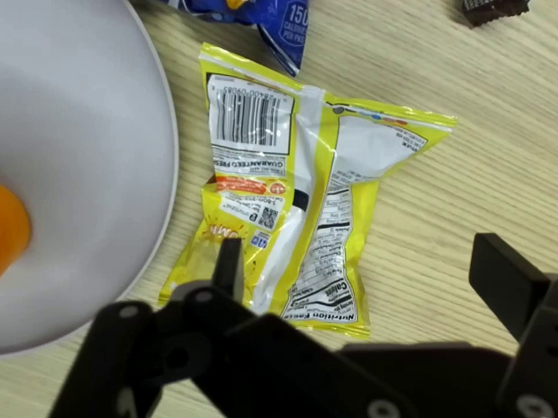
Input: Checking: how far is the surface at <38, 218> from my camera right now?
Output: 10.1 inches
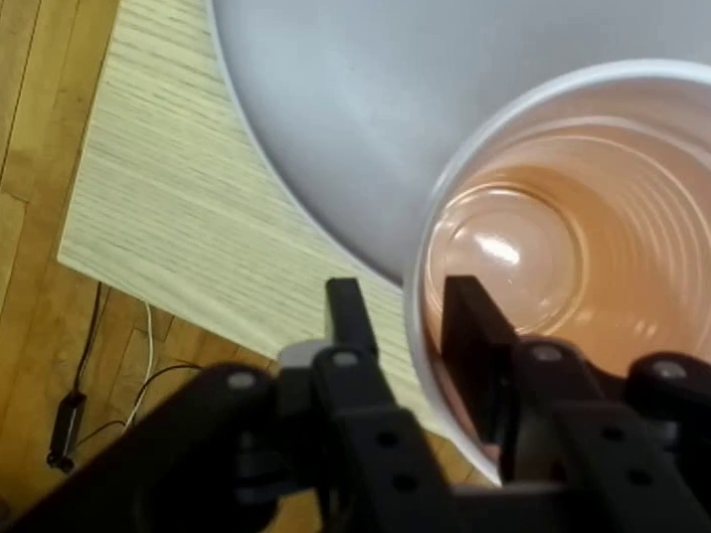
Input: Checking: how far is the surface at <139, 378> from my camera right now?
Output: 43.4 inches
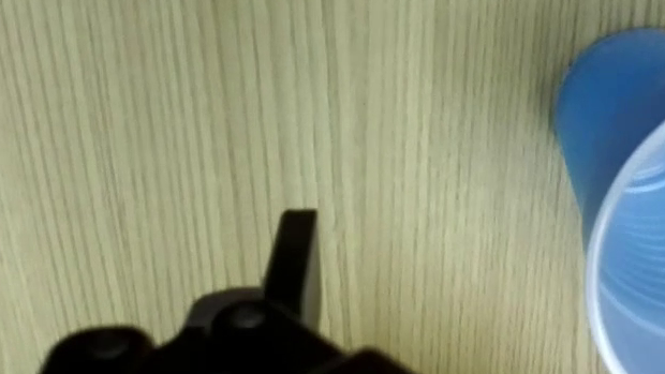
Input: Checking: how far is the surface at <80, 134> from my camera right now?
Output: 11.2 inches
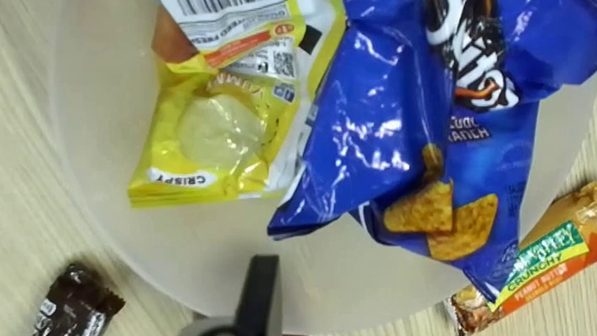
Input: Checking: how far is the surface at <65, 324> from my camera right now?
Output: 12.4 inches
